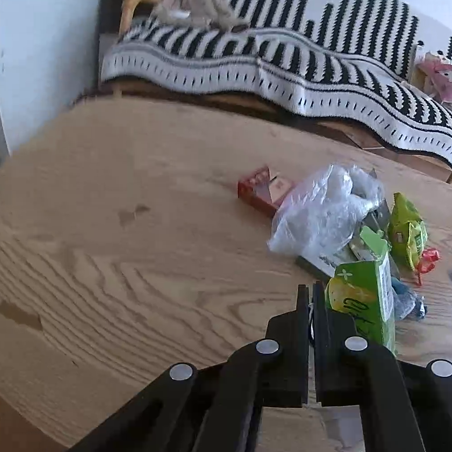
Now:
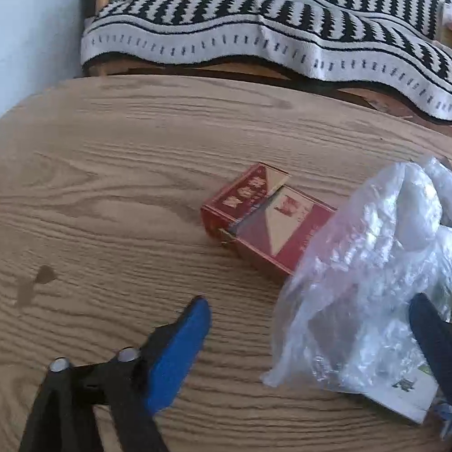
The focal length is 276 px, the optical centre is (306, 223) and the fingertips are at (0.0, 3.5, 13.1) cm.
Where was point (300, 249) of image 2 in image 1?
[284, 199]
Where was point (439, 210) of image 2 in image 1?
[350, 187]
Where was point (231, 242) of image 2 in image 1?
[253, 198]
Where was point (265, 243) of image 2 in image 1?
[269, 198]
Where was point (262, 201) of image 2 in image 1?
[267, 182]
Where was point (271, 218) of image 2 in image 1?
[271, 189]
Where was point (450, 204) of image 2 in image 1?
[365, 189]
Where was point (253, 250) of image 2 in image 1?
[264, 201]
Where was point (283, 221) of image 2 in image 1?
[277, 190]
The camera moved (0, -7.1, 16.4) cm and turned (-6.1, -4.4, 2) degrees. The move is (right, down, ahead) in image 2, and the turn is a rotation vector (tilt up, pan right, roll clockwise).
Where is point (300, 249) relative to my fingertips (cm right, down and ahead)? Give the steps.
Same point in image 1: (284, 199)
Lens distortion: small
Without the rotation = (284, 199) rotated by (6.1, 4.4, -2) degrees = (304, 170)
Shift in y = 170 - 249 = -79 px
Pixels from centre = 170 - 223 = -53 px
Depth = (focal length · move down - pixels from centre · move ahead) / shift = (276 · (-7.1) - (-53) · 16.4) / (-79) = (-1959.6 - (-869.2)) / (-79) = -1090.4 / (-79) = 13.8 cm
Right of the camera = (x - centre x) · depth / focal length = (300 - 306) · 13.8 / 276 = -0.3 cm
Down from the camera = (y - centre y) · depth / focal length = (249 - 223) · 13.8 / 276 = 1.3 cm
Offset = (right, down, depth) - fingertips = (-0.3, 1.3, 13.8) - (0.0, 3.5, 13.1) = (-0.3, -2.2, 0.7) cm
Would the fingertips close on that exact spot? no
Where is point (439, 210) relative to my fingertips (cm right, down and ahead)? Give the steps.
Same point in image 1: (350, 187)
Lens distortion: too large to triangulate
Estimated depth ≈ 13.8 cm
Right of the camera ≈ 7.2 cm
Down from the camera ≈ -0.7 cm
Offset = (right, down, depth) - fingertips = (7.2, -0.7, 13.8) - (0.0, 3.5, 13.1) = (7.2, -4.2, 0.7) cm
Would the fingertips close on that exact spot? no
